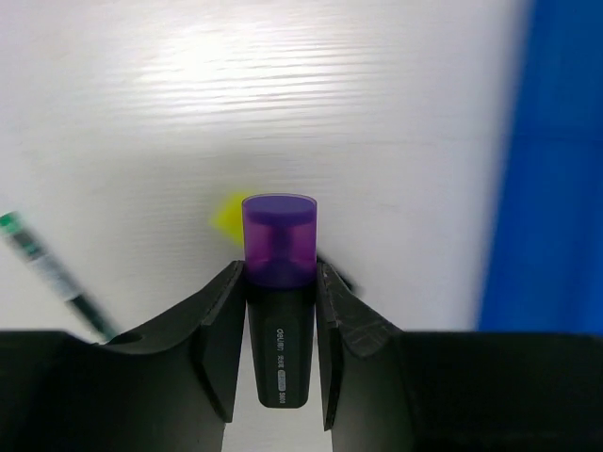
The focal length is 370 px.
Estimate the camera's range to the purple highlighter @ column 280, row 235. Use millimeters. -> 127
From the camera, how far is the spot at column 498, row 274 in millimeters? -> 260
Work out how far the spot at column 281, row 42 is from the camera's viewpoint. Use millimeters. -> 199
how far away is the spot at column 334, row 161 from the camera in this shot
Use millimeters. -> 223
